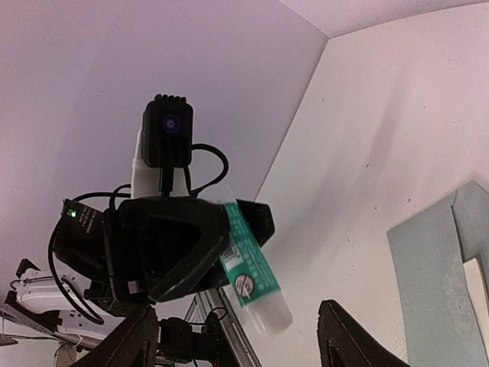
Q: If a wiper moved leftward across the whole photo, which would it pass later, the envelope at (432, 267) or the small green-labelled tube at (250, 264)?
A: the small green-labelled tube
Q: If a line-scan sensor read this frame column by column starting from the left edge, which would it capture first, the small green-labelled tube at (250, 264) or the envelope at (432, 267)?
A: the small green-labelled tube
